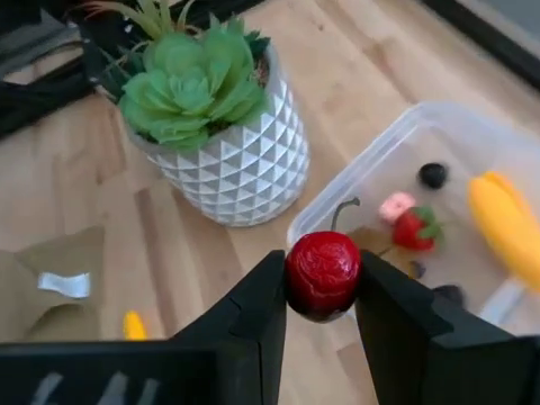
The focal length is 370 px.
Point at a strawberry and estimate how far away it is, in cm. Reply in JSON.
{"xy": [419, 230], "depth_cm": 27.6}
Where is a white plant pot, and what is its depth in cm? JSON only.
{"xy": [239, 178], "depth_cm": 27.9}
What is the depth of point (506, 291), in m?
0.268
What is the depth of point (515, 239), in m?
0.249
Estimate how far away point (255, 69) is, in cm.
26.0
